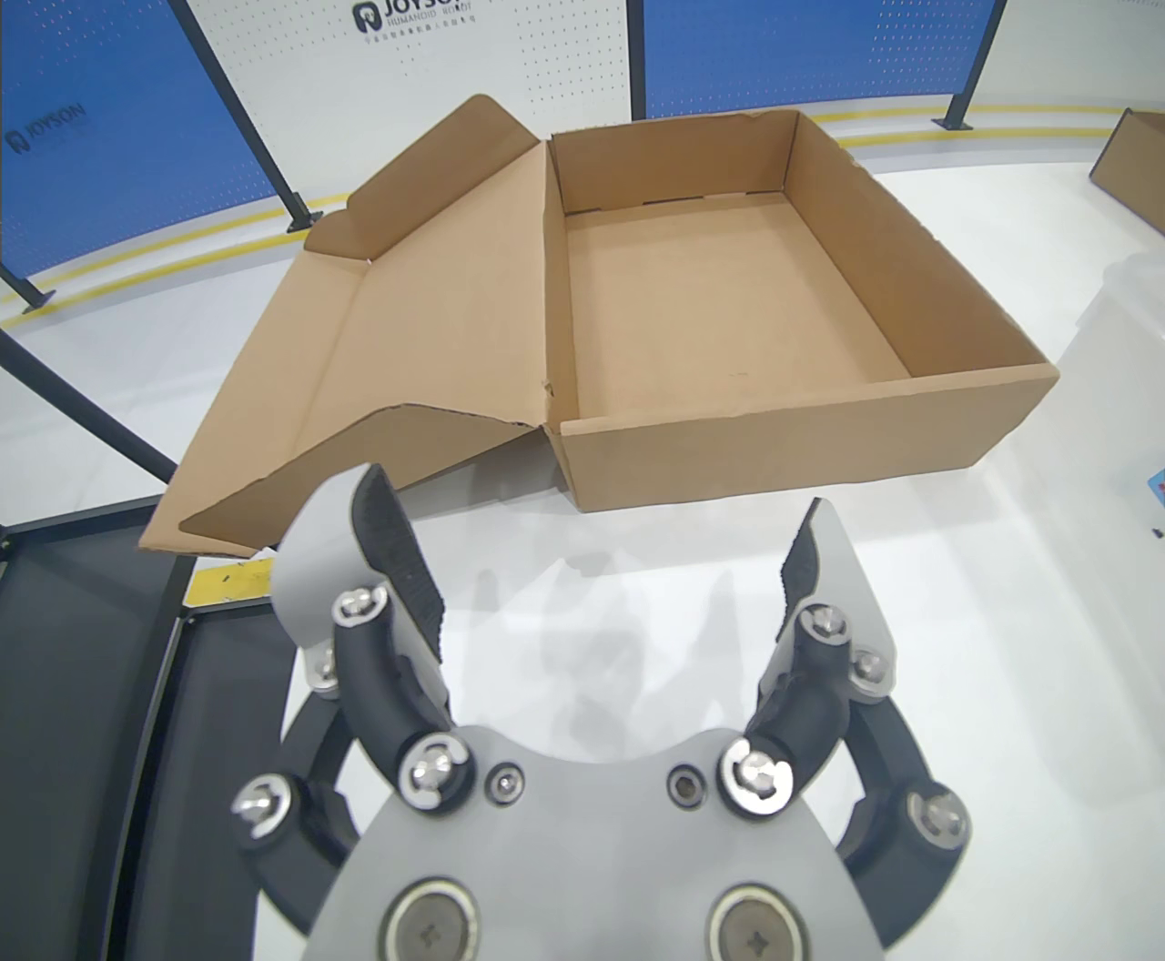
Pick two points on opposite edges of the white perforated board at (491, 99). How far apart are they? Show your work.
Physical size ~ 129.0 cm
Opposite edges: (240, 99), (628, 99)
Size in the image = 628 - 240 = 388 px
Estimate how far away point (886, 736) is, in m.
0.07
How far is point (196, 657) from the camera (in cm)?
35.5
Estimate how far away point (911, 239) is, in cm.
23.7
